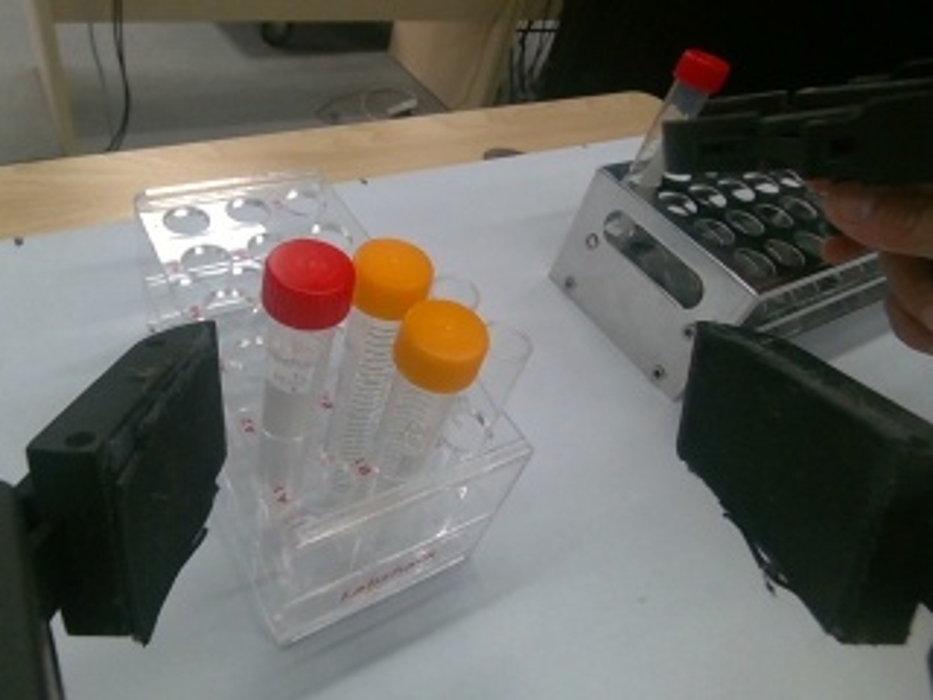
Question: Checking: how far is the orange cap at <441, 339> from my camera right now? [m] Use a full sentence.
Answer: The distance from the camera to the orange cap at <441, 339> is 0.143 m.

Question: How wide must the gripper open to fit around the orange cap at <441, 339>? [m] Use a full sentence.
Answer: The true width of the orange cap at <441, 339> is 0.019 m.

